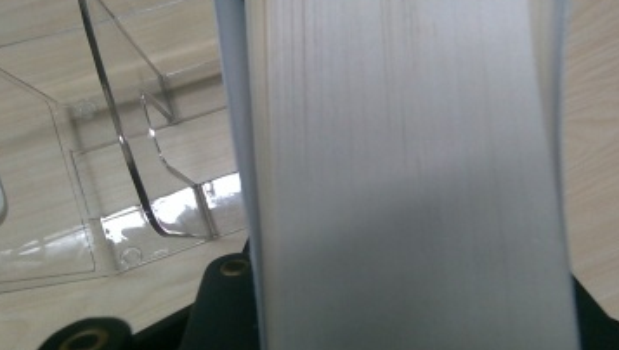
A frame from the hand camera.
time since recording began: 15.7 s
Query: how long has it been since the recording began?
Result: it's been 15.7 seconds.
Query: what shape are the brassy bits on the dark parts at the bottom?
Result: round, like little rings
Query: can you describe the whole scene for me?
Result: a thick book is seen edge-on, filling much of the middle and right of the view, with its pale pages facing the camera. to the left there's a clear plastic stand or tray on a light wood-grain surface. dark parts that look like a gripper poke in along the bottom.
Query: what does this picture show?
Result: a close-up of the page edges of a thick book over a light wood surface, with a clear plastic holder beside it and dark gripper parts at the bottom.
Query: For this image, determine the depth of the white page block at (404, 189). Reply in plain English.
Result: I'd say 6 cm.
